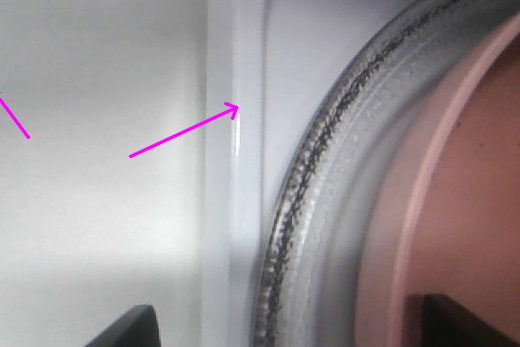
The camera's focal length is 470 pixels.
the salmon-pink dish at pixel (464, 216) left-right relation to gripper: right
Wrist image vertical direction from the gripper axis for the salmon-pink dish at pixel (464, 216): up
